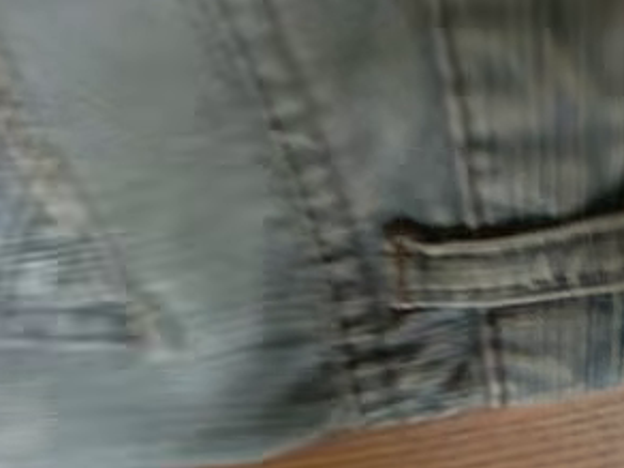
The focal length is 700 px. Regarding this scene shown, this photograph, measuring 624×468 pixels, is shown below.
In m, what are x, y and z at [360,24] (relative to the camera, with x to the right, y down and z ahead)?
(0.007, -0.029, 0.099)

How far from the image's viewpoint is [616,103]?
9.2 cm

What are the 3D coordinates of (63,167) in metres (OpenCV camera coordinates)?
(-0.042, -0.011, 0.124)

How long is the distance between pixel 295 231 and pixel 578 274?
4.6cm

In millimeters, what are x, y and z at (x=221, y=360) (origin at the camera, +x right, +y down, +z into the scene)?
(-17, 24, 132)

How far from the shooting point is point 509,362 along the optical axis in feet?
0.360

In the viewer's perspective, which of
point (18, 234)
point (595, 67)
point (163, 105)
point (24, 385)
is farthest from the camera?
point (24, 385)

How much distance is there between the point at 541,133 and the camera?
97mm

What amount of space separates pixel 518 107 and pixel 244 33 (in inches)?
1.61

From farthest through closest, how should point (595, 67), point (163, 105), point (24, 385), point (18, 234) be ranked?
point (24, 385) → point (18, 234) → point (163, 105) → point (595, 67)

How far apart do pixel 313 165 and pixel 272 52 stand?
18 mm

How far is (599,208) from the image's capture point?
0.320 feet

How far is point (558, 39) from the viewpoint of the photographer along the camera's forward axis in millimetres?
91

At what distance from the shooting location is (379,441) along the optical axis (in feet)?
0.547

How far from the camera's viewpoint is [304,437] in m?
0.130

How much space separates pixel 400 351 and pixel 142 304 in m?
0.050

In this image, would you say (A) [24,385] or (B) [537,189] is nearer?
(B) [537,189]

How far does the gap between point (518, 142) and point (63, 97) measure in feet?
0.235

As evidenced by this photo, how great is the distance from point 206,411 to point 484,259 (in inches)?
2.58

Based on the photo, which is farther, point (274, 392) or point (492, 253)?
point (274, 392)

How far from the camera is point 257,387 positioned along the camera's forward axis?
13.1 cm

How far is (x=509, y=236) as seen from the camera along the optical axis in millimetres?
104

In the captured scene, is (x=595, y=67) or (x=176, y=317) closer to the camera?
(x=595, y=67)
